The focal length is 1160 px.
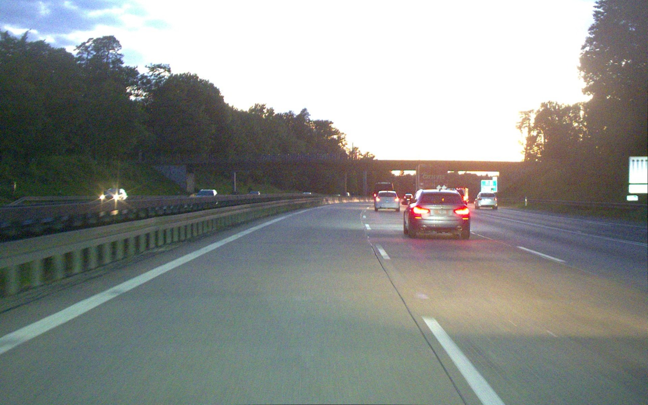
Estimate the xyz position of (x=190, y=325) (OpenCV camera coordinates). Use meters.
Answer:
(-1.39, 1.34, 12.29)

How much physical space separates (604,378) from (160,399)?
3534 millimetres

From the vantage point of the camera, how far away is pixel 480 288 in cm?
1728

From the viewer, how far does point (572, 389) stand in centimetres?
865

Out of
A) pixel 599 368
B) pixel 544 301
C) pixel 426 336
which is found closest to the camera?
pixel 599 368

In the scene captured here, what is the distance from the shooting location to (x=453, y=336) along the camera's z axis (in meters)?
11.6

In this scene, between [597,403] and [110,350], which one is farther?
[110,350]

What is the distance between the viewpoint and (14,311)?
1370 cm

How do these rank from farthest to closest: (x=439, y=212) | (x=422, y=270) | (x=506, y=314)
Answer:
(x=439, y=212)
(x=422, y=270)
(x=506, y=314)

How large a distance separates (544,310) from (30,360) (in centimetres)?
690

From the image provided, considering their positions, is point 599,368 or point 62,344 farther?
point 62,344

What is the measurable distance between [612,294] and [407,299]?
328 cm

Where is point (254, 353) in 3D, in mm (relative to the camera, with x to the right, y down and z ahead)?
(-599, 1365, 10253)

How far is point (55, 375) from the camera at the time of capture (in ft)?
29.6

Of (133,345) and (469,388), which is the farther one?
(133,345)

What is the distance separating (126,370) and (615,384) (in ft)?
12.7

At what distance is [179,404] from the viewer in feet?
26.0

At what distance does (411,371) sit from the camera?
31.0 ft

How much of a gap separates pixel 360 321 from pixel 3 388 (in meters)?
5.23

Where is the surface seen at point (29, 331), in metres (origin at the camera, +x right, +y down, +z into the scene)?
(-2.94, 1.33, 11.62)

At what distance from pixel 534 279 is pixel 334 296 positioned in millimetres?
4748

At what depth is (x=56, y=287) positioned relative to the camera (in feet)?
55.1

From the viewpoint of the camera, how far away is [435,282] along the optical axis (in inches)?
716
